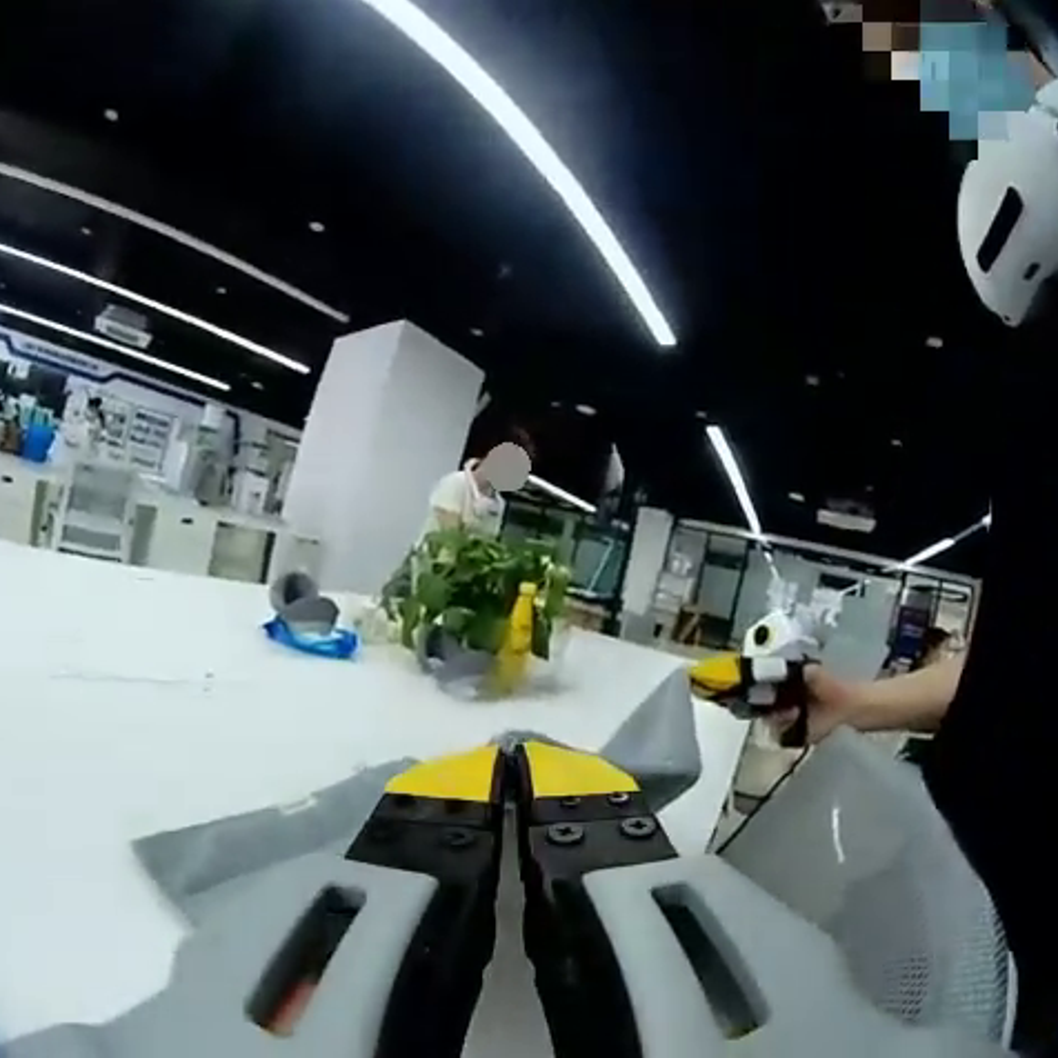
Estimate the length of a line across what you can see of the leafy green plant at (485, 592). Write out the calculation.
Real span ≈ 36.4 cm
Endpoints: (388, 583), (563, 600)
Apparent span = √((563 − 388)² + (600 − 583)²) = 176 px
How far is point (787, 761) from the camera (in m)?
1.000
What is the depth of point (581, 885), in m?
0.054
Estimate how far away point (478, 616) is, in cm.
85.5
